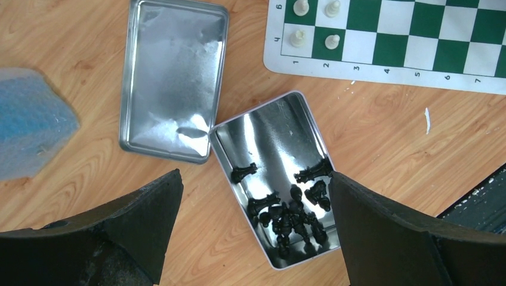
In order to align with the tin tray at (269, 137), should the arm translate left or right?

right

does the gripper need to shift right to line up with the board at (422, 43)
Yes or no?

yes

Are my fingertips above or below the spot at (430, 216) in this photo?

above

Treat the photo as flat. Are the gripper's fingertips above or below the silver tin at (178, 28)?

below

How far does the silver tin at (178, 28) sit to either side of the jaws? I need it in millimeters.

96mm left

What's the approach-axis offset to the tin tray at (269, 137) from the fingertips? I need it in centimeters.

13.5cm

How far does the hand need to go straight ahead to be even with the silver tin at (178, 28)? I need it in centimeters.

22.6cm

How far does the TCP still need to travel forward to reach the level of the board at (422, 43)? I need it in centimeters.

20.8cm

